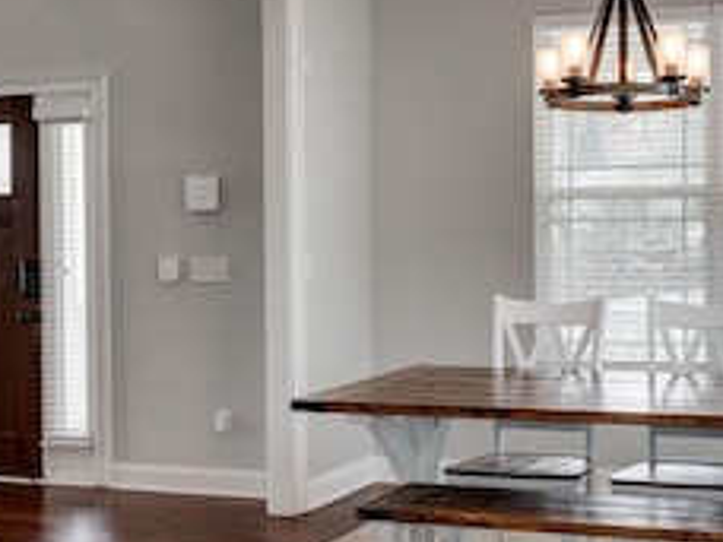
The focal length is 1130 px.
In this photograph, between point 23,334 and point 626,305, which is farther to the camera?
point 23,334

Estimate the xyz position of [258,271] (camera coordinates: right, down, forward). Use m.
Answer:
(-0.47, 0.00, 5.70)

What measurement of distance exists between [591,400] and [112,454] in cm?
340

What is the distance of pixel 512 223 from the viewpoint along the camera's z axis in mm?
5591

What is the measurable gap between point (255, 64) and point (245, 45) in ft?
0.36

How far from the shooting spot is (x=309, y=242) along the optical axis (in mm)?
5407

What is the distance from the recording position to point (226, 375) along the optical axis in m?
5.77

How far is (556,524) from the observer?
10.1 ft

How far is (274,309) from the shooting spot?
17.4 ft

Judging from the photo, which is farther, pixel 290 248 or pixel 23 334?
pixel 23 334

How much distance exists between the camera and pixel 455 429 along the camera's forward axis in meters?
5.72

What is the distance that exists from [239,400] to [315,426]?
477 mm

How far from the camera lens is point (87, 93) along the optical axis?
6094mm

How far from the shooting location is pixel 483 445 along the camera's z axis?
224 inches

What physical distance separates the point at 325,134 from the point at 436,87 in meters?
0.65

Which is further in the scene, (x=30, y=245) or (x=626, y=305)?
(x=30, y=245)

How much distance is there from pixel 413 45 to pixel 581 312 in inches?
85.4

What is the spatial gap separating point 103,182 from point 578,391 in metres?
3.29

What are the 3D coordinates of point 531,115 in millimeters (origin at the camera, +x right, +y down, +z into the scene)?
(839, -769, 5533)

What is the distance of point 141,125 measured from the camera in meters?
5.95

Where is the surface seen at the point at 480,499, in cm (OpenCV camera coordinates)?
(36, 68, 339)
